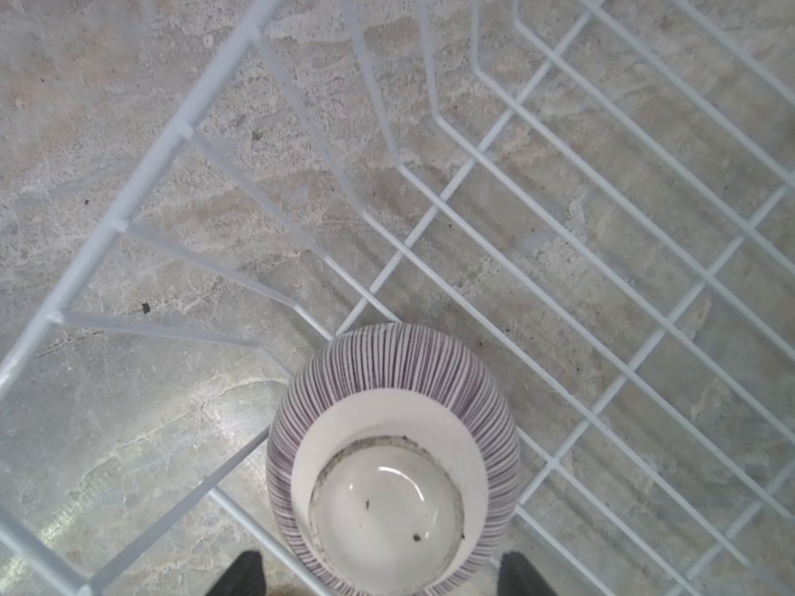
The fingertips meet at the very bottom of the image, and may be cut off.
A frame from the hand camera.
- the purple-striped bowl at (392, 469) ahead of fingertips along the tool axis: 0.032 m.
